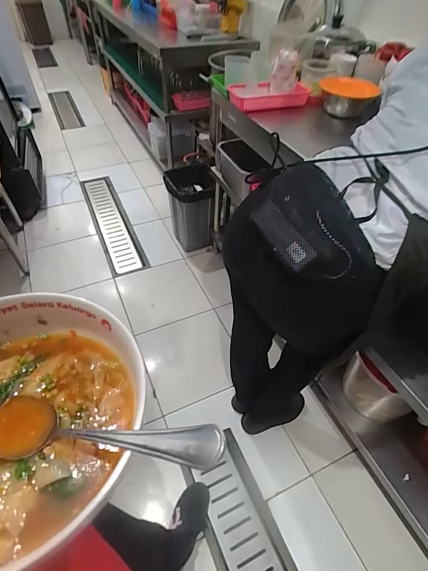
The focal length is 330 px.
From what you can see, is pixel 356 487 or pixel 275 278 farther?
pixel 356 487

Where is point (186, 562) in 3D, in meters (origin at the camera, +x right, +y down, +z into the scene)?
(-0.081, 0.821, 0.974)

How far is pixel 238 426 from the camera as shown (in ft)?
4.182

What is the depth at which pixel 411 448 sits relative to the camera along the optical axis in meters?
1.073

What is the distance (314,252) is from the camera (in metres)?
0.533

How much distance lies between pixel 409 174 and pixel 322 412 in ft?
3.392

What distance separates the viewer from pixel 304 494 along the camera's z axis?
112.8 cm

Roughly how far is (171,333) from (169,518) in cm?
75.0

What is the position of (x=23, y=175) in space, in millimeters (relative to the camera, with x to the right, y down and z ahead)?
(-1212, -702, 2088)

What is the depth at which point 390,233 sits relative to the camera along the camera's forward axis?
56.1cm

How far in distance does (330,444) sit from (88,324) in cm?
127.0

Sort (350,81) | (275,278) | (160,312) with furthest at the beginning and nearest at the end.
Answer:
(160,312), (350,81), (275,278)

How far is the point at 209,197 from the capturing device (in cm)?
177.3

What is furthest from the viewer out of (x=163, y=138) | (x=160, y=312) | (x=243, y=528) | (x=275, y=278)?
(x=163, y=138)

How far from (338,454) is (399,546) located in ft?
0.972

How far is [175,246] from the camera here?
205.8 cm

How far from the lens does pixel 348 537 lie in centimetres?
107.9

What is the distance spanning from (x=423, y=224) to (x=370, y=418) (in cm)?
87.7

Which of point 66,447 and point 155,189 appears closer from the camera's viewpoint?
point 66,447

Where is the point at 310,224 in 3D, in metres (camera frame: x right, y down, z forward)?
(0.158, -0.101, 0.540)

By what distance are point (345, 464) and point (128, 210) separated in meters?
1.947

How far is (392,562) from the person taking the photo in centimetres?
102.6

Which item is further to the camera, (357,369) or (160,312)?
(160,312)
